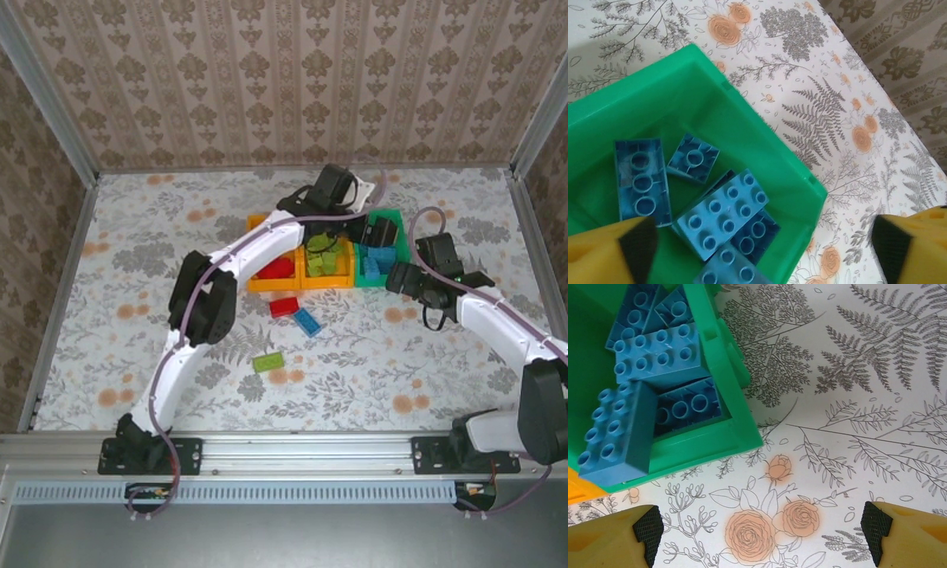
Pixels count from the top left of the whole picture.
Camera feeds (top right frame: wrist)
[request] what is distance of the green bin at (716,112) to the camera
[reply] 6.5 inches
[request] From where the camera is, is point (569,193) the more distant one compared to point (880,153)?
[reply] no
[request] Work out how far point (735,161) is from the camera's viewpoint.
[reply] 7.6 inches
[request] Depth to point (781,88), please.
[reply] 11.2 inches
